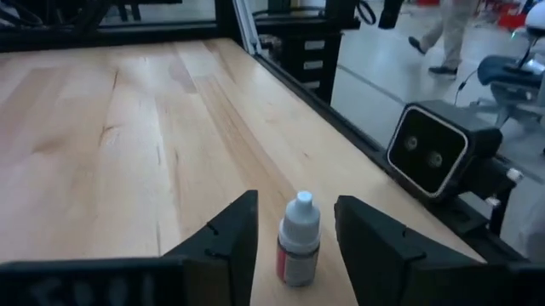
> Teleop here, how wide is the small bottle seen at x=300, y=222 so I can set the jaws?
approximately 0.016 metres
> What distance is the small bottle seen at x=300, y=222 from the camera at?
approximately 0.105 metres
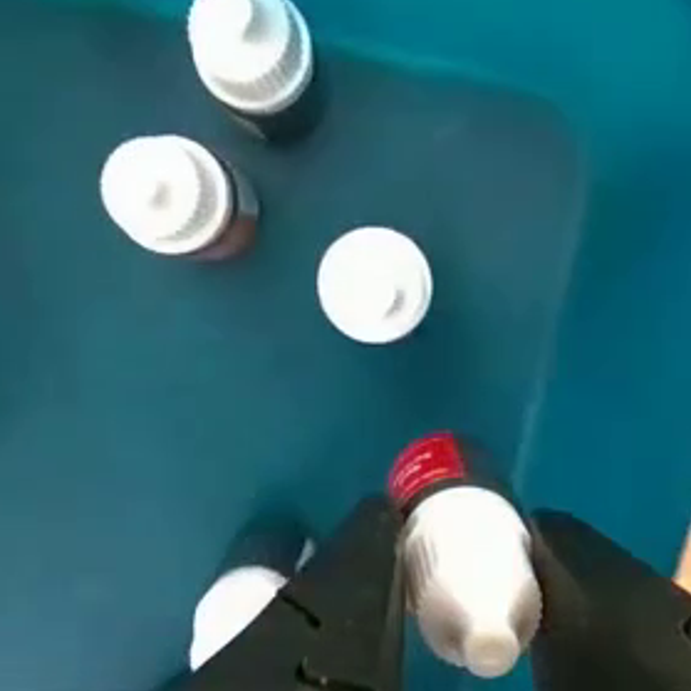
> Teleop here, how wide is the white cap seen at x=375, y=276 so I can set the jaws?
approximately 0.018 metres
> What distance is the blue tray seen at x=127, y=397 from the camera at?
approximately 0.163 metres
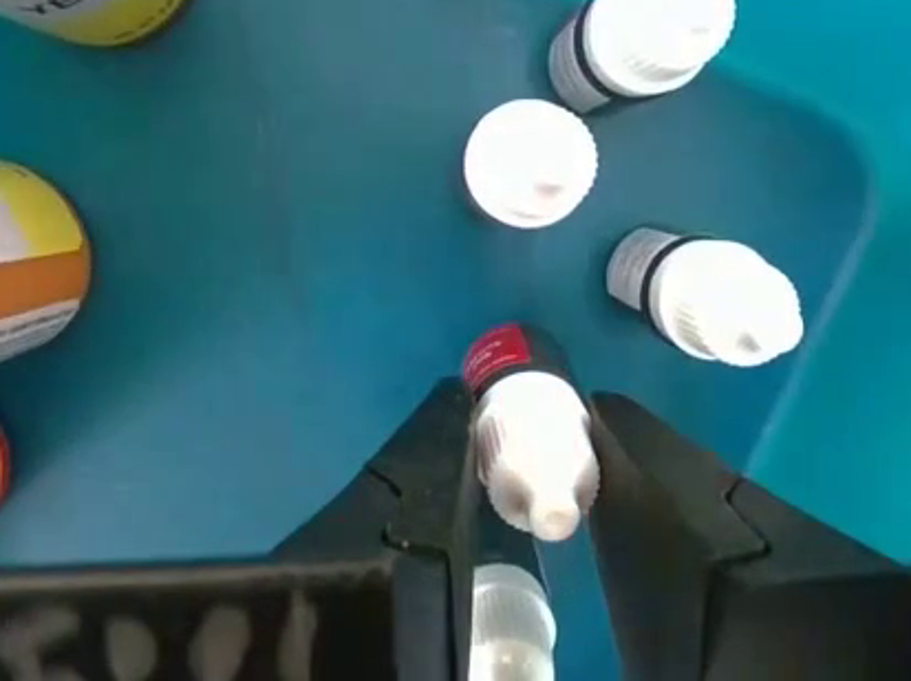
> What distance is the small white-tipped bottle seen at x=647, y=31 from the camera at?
approximately 0.091 metres
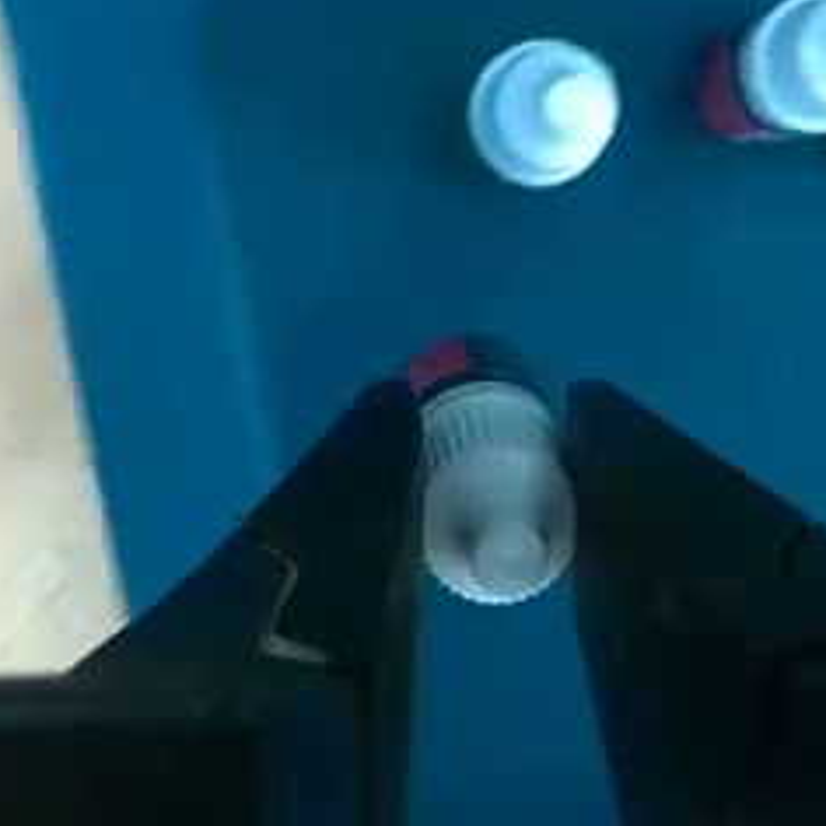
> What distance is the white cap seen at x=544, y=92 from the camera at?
approximately 0.133 metres
